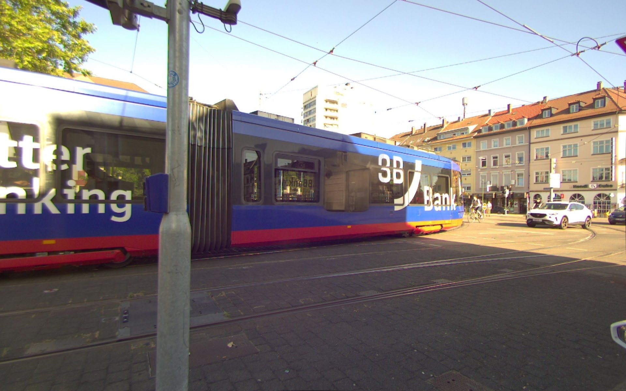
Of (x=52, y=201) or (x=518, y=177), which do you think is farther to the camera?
(x=518, y=177)

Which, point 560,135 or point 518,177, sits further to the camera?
point 518,177

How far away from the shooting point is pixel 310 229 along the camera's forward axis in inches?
342

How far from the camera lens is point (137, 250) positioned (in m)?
6.04

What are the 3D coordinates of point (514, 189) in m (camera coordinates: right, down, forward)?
(34.44, -1.38, 55.37)

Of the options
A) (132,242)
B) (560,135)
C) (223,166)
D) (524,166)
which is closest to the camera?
(132,242)

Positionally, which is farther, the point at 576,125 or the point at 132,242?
the point at 576,125

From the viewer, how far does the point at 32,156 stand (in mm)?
5109

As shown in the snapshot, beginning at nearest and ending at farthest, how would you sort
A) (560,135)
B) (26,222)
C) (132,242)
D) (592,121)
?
(26,222) → (132,242) → (592,121) → (560,135)

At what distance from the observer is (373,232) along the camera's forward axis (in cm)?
1075

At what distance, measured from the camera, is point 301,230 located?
8467 mm

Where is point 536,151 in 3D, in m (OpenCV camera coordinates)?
(37.09, -7.44, 53.95)

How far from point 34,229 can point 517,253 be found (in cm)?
1028

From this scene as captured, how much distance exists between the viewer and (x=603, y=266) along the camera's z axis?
690cm

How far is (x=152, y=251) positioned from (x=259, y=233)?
2273mm

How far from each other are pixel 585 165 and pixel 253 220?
5841cm

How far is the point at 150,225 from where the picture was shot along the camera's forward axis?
6128 mm

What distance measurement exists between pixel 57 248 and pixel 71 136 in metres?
1.85

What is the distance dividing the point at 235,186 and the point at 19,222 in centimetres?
368

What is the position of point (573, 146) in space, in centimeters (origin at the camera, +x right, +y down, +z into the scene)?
(3987, -769, 4969)

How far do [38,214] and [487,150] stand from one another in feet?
222

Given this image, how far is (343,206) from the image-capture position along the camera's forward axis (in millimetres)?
9490

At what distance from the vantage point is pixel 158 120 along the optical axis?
20.7 ft
